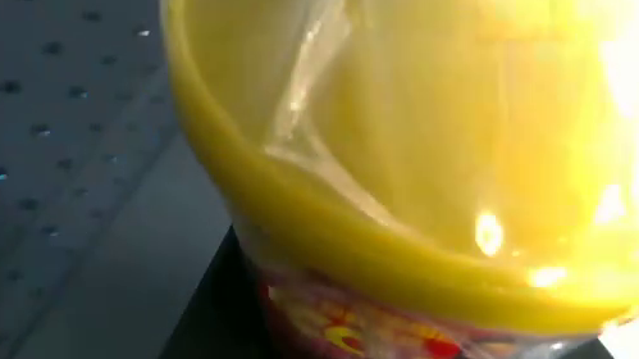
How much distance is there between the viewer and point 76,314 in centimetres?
23.3

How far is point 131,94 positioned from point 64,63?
0.056 meters

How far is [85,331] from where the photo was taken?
0.228 metres

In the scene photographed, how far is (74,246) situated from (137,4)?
0.137 metres

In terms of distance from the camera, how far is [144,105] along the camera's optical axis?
266 mm

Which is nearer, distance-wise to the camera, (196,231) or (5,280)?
(5,280)

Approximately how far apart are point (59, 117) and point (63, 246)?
2.90 inches

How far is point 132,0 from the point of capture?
22.6 cm

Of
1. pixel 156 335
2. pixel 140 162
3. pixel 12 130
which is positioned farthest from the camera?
pixel 140 162

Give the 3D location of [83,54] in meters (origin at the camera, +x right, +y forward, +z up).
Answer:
(-0.113, 0.206, 0.059)

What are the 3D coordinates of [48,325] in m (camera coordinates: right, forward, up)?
(-0.148, 0.230, -0.079)

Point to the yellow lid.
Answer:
(436, 151)

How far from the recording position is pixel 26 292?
0.216m

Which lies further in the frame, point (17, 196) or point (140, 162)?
point (140, 162)

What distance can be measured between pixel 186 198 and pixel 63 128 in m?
0.089

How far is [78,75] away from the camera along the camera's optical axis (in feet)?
0.679

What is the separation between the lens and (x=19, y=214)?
7.79 inches

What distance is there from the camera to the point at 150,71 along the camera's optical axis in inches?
10.31
